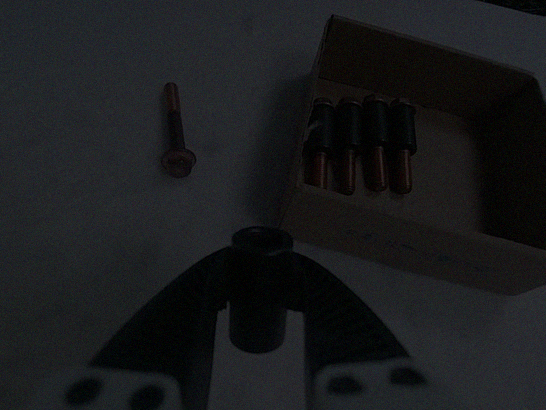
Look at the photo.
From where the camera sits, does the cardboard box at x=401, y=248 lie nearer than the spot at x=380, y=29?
yes
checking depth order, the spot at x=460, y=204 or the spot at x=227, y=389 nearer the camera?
the spot at x=227, y=389
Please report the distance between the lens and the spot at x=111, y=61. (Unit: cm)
27.8cm
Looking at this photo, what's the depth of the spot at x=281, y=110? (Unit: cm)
28.1cm
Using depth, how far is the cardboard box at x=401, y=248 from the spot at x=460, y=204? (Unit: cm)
7.9cm
